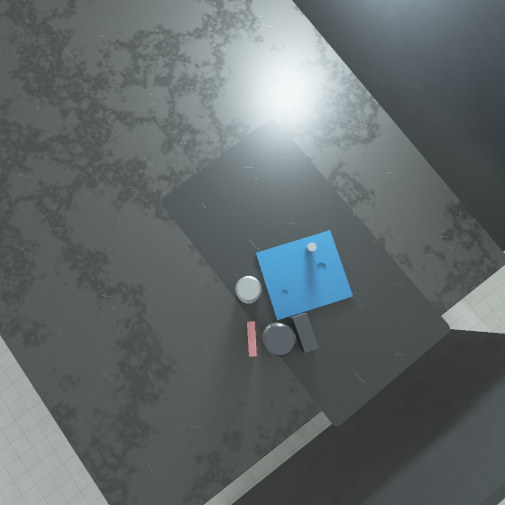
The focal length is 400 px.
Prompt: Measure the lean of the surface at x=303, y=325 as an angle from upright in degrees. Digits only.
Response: 90

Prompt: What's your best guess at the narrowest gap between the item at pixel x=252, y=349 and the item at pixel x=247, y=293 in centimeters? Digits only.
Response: 4

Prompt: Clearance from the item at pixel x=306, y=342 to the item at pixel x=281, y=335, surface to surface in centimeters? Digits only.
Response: 1

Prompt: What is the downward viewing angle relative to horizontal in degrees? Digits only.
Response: 81

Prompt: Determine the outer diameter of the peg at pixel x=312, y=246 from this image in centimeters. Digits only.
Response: 2

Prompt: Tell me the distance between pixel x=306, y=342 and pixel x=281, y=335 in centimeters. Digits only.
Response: 8

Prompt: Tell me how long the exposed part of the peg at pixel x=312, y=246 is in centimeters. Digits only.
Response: 5

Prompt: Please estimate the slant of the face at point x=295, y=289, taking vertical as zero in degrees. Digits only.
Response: 90

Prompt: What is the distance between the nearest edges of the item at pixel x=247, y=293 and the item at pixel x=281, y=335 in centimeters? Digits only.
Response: 6

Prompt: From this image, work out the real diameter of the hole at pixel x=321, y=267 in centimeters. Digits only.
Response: 2

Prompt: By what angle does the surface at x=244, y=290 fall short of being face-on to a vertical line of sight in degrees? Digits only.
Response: 0

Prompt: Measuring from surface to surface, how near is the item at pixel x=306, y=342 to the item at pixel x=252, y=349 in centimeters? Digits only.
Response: 8

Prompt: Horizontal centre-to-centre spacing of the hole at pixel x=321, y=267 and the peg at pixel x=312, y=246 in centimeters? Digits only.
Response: 5

